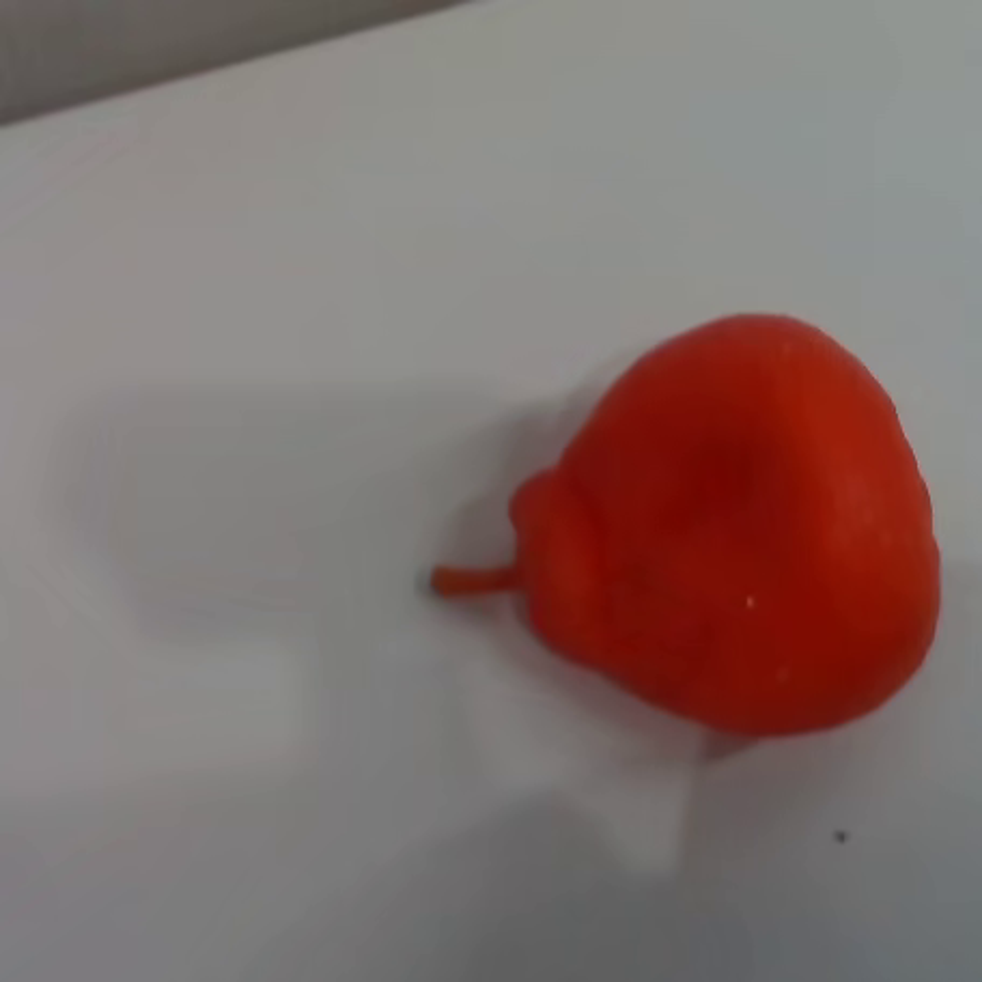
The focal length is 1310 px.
[request] Can you tell me if the red pear-shaped toy fruit located at (728, 550) is narrow enough for a gripper that opens to 100 millimetres? Reply YES or NO.
[reply] YES
[request] which way should the red pear-shaped toy fruit located at (728, 550) move sideways to be horizontally centered in the image? one word please.
[reply] left
